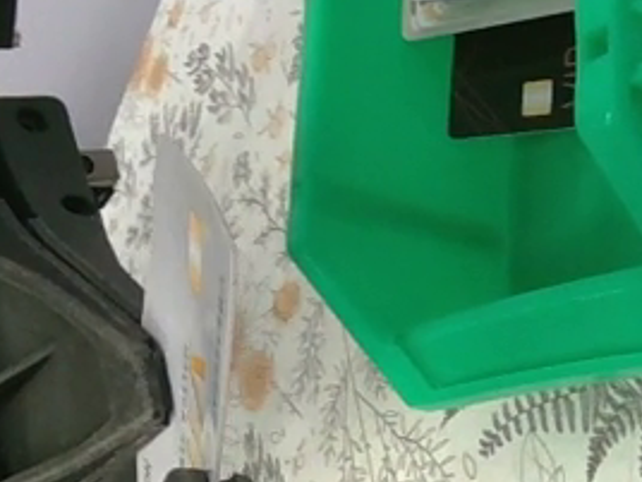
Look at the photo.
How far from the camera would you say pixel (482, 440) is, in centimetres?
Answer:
33.3 cm.
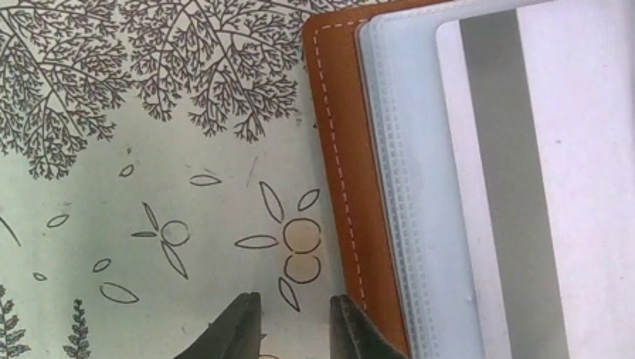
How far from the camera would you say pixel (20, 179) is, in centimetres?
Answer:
15.0 cm.
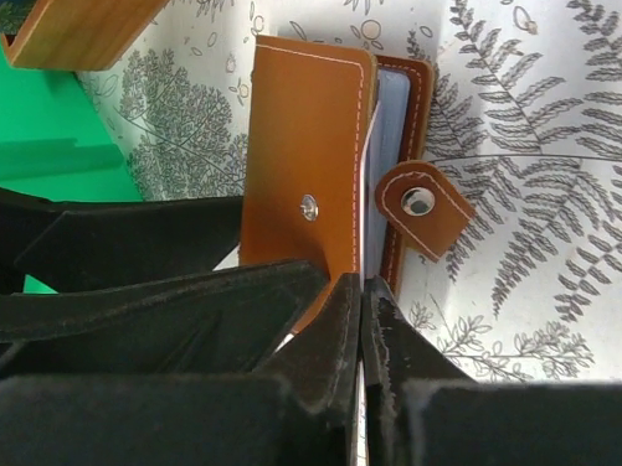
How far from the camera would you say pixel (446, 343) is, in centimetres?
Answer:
18.6 cm.
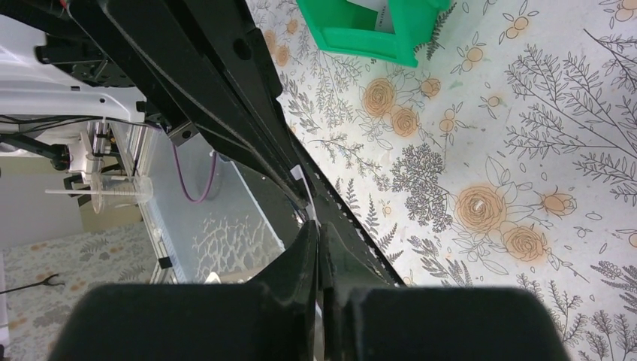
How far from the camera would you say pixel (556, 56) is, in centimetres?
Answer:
22.8 cm.
